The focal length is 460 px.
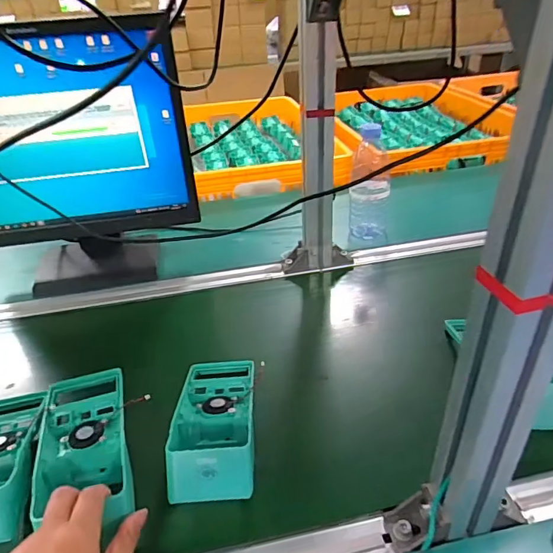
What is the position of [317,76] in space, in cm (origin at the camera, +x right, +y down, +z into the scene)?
(5.3, -26.4, 60.3)

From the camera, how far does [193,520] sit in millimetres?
420

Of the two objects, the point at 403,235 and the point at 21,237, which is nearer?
the point at 21,237

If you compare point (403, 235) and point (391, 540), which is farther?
point (403, 235)

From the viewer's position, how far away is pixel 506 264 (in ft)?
0.814

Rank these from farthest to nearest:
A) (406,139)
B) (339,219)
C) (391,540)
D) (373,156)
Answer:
(406,139) > (339,219) > (373,156) > (391,540)

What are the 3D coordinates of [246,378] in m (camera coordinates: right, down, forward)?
(-0.035, 0.120, 0.538)

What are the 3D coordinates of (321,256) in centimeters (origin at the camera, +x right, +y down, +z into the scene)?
(7.4, -3.2, 74.9)

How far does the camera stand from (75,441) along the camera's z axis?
46.5 cm

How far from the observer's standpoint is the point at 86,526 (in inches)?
13.91

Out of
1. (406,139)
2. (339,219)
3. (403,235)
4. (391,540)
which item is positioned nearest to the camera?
(391,540)

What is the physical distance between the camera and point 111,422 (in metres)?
0.482

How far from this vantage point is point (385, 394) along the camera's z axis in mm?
1137

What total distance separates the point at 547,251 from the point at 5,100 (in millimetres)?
695

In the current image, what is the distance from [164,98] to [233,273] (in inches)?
11.35

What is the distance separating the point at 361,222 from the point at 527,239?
62.2 centimetres

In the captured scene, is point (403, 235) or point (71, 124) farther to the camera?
point (403, 235)

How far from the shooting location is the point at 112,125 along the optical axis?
0.673 meters

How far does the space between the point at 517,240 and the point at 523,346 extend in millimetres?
66

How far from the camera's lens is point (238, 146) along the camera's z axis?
4.584 feet

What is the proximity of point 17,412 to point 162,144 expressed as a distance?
42.0 cm

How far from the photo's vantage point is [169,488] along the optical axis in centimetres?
41.9

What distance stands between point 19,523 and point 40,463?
0.165 feet
